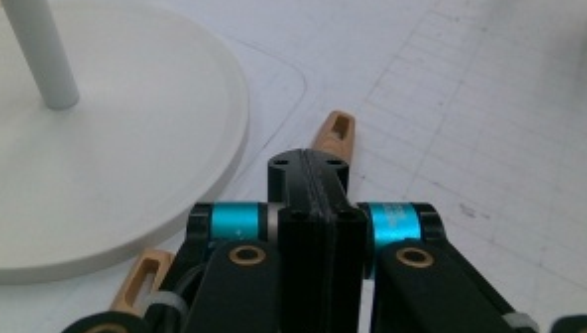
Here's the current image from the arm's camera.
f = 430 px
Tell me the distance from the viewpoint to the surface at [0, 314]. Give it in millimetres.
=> 168
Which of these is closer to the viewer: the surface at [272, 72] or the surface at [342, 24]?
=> surface at [272, 72]
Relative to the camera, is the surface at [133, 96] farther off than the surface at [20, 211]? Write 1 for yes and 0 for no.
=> 1
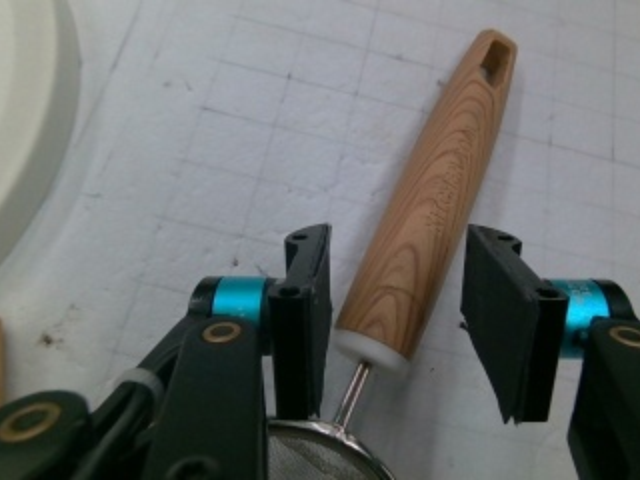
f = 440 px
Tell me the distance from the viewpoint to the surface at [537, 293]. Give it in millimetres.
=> 70
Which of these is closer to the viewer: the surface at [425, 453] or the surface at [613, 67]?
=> surface at [425, 453]
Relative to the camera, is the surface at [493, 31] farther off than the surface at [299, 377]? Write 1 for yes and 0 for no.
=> 1
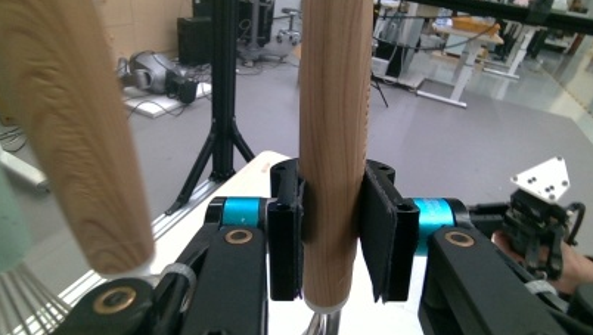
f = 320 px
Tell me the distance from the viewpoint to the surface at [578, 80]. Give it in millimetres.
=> 4758
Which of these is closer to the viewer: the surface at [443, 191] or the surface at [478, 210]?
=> surface at [478, 210]
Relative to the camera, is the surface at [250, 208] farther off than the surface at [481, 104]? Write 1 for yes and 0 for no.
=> 0
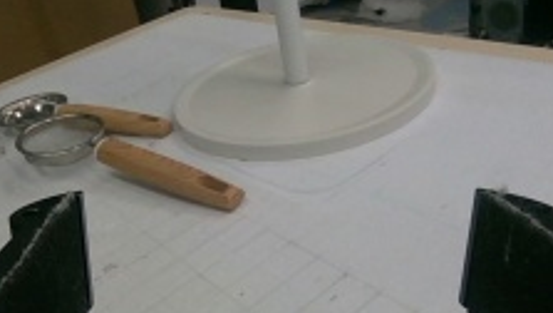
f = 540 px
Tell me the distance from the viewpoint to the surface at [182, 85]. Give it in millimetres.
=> 520
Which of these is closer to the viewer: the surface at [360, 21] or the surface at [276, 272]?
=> surface at [276, 272]
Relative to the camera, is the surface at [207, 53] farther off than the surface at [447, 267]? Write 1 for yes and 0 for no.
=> 1
